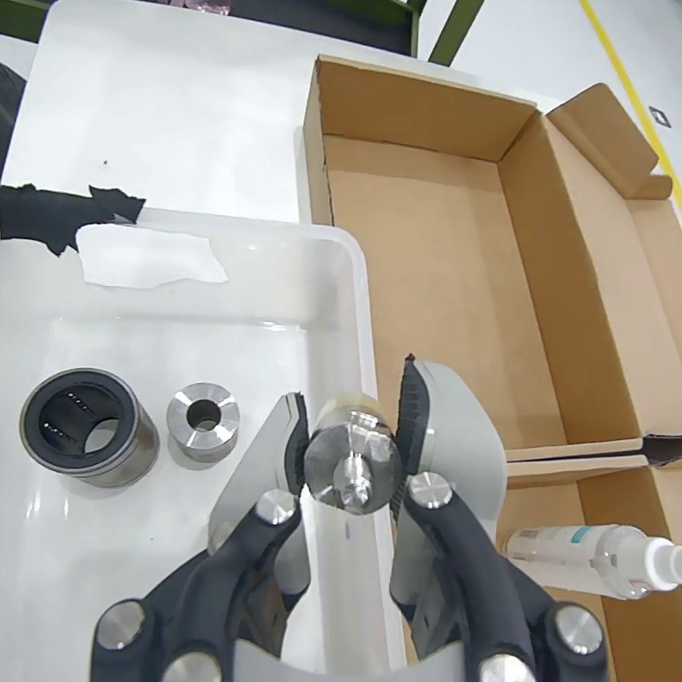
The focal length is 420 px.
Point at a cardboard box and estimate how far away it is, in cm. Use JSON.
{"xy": [529, 258], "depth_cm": 39.6}
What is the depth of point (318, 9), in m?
0.70
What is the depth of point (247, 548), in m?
0.08
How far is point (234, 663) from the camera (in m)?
0.06
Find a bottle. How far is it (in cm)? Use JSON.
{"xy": [612, 559], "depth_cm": 22.3}
